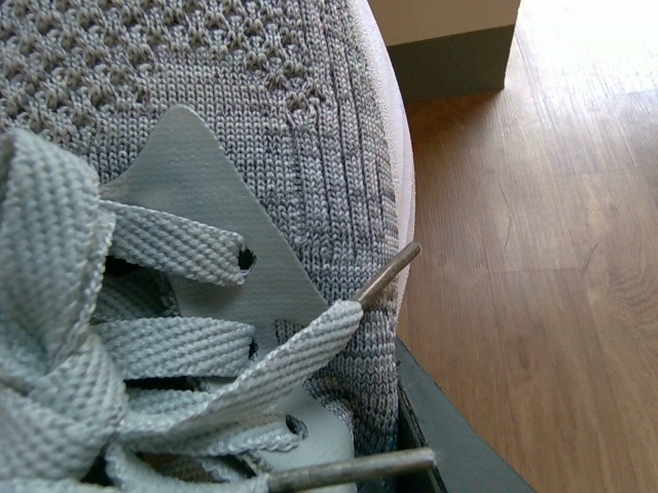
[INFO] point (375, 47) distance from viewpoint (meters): 0.103
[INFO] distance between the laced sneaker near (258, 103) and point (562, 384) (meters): 0.507
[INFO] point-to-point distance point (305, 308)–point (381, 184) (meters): 0.031
